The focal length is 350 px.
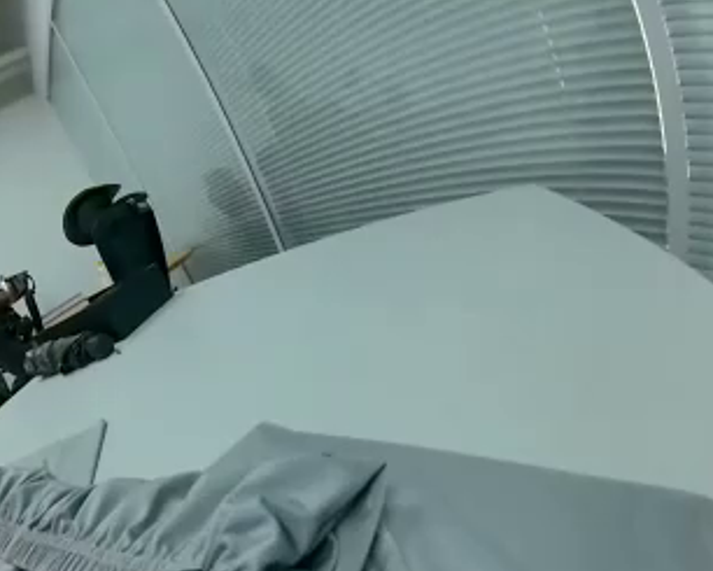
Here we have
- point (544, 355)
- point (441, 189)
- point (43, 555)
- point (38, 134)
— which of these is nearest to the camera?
point (43, 555)

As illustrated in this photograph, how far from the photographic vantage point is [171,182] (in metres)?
1.591

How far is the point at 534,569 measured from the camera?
0.091m

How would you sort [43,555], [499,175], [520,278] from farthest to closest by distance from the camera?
1. [499,175]
2. [520,278]
3. [43,555]

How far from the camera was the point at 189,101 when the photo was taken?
119.0 centimetres

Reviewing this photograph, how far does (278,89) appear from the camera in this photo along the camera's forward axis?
952 millimetres

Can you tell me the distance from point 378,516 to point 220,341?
0.948 ft

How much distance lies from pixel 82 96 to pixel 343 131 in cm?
194.1

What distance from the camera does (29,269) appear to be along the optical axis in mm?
2046

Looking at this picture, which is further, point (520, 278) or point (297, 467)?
point (520, 278)

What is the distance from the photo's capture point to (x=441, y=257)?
1.289ft

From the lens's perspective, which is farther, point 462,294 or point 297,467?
point 462,294

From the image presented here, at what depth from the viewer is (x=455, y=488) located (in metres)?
0.131

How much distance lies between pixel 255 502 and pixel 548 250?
33.3 cm

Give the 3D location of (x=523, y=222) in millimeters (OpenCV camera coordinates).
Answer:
(192, -76, 427)

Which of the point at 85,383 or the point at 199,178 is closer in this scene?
the point at 85,383

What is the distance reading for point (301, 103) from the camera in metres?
0.934

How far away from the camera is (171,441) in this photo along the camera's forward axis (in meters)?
0.209

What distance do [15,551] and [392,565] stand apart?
198 mm

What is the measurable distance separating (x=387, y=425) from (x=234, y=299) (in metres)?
0.374

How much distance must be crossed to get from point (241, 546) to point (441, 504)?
0.080 meters

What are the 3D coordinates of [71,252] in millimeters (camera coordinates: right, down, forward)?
(-2232, -406, 2295)

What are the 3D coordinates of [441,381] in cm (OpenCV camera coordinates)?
(5.0, 5.3, 20.5)
